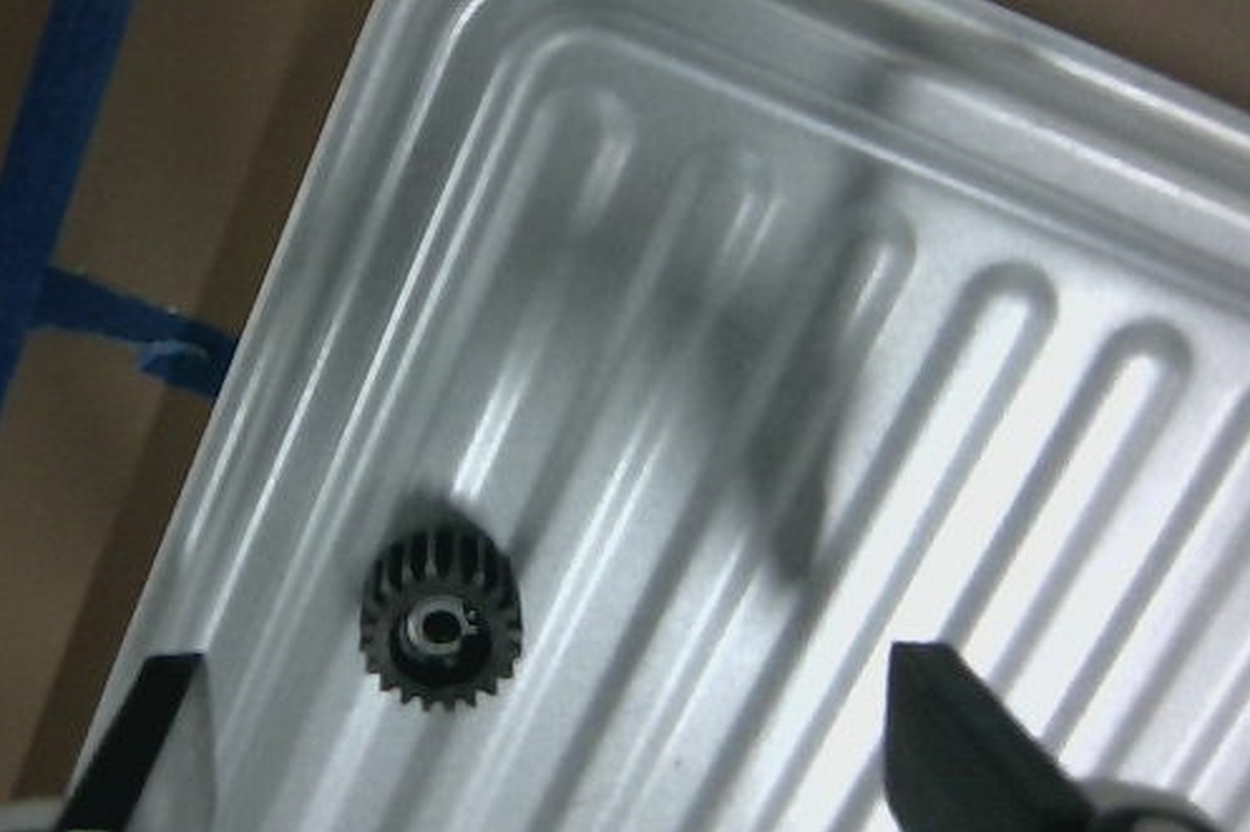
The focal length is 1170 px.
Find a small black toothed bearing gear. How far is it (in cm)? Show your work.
Position in the image: (441, 612)
Edges: (441, 526), (441, 705)
Span in the image = 705 - 526 = 179 px
Physical span ≈ 2.2 cm
Depth = focal length × physical span / span in the image = 1170 × 2.2 / 179 = 14.4 cm
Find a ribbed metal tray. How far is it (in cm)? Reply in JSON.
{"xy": [798, 295], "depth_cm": 15.0}
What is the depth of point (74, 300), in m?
0.16
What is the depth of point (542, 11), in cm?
14.4
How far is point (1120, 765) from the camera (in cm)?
16.0
